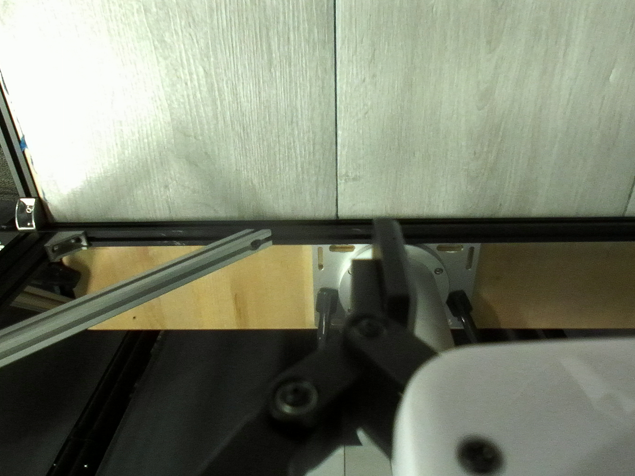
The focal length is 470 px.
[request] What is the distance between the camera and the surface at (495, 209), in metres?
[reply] About 0.50 metres
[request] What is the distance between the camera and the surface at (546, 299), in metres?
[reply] About 0.55 metres
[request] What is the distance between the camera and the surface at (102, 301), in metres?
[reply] About 0.41 metres
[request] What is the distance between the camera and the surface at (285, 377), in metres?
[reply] About 0.10 metres
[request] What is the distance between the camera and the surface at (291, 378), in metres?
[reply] About 0.10 metres
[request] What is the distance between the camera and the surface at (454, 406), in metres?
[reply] About 0.07 metres
